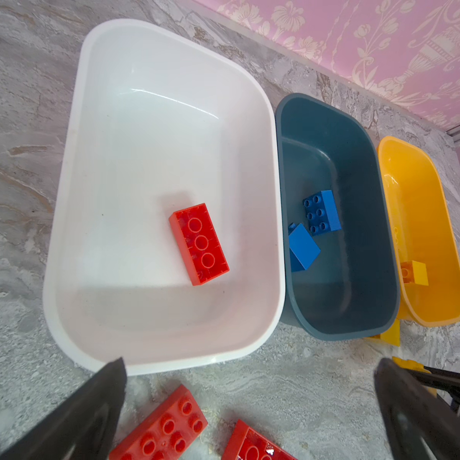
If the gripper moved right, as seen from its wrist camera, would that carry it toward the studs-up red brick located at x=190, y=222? no
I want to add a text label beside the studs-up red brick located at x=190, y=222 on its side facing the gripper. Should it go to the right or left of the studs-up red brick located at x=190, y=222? right
